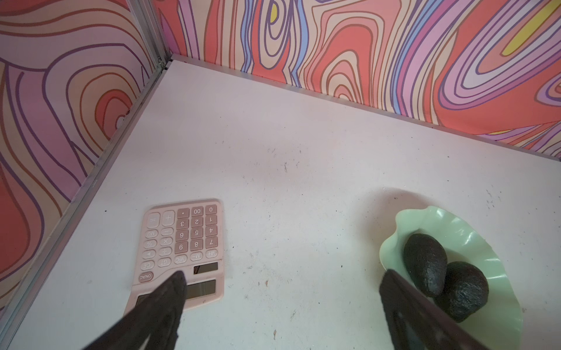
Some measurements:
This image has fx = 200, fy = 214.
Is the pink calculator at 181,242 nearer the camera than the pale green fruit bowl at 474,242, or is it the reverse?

The pink calculator is closer.

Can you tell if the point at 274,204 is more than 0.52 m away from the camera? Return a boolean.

False

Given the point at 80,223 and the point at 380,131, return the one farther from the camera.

The point at 380,131 is farther.

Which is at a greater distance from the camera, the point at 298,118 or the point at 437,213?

I think the point at 298,118.

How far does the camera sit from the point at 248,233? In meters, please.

About 0.340 m.

